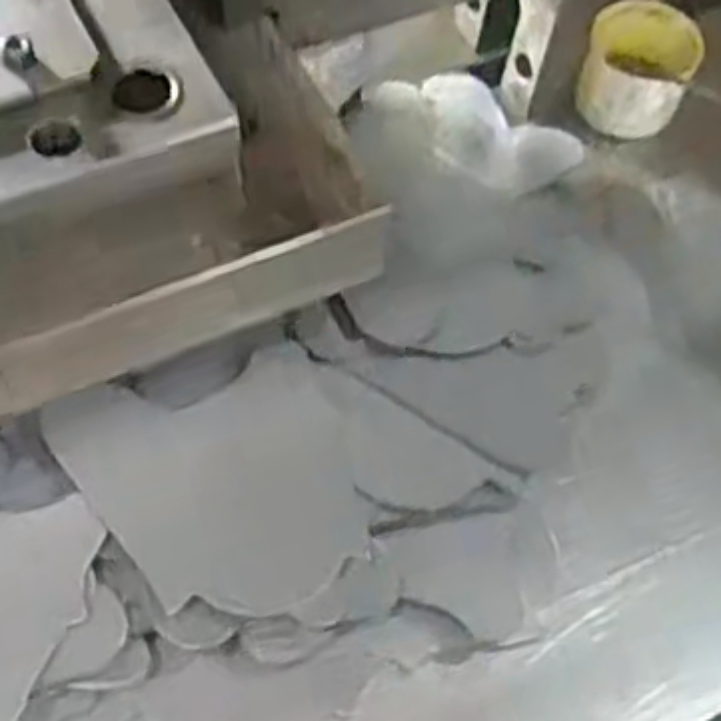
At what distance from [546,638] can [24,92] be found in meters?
0.337

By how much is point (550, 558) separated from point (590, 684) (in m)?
0.062

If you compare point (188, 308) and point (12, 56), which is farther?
point (188, 308)

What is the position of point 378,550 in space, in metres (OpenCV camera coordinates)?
(0.008, 0.089, 0.545)

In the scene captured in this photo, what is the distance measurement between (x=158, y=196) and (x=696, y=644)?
0.336 m

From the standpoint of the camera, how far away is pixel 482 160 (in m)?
0.748

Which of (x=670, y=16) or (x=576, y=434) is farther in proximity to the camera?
(x=670, y=16)

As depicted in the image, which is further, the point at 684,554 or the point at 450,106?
the point at 450,106

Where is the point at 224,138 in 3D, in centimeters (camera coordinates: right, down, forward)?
(-5.5, -8.8, 47.7)

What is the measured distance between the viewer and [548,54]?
72.2cm

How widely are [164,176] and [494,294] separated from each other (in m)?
0.223

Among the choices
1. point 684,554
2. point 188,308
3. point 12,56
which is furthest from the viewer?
point 684,554

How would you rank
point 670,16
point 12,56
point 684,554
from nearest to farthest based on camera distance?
point 12,56, point 684,554, point 670,16

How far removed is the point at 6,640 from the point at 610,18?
51.0 cm

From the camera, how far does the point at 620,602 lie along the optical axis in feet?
1.890

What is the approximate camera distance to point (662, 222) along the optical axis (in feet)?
2.336

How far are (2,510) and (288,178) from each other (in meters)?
0.205

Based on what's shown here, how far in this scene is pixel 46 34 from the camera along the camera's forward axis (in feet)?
1.562

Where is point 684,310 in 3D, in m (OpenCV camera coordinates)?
(0.185, -0.027, 0.702)

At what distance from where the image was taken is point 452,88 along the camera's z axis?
762mm

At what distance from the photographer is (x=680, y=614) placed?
58.3cm

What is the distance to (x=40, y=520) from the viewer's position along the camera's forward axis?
1.779 ft

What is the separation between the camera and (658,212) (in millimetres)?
714
